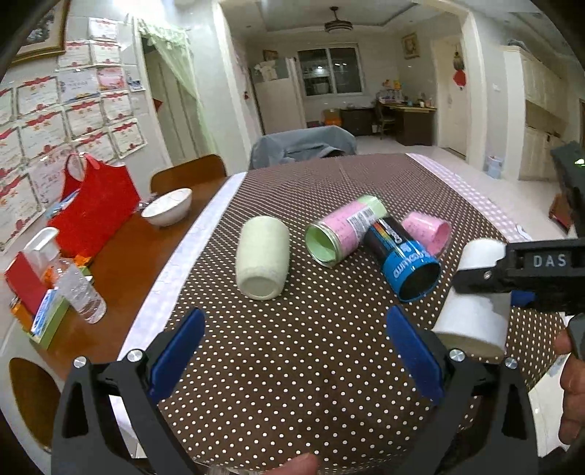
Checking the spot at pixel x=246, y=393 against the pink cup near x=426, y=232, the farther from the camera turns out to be the pink cup near x=426, y=232.
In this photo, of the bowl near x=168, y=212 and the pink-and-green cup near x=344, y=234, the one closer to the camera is the pink-and-green cup.
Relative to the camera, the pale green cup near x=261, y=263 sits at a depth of 27.2 centimeters.
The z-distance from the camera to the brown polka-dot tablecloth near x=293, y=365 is 21.6 centimeters.
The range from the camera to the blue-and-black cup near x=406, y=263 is 23.1 centimeters.
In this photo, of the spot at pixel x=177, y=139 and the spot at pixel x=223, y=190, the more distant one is the spot at pixel x=177, y=139.
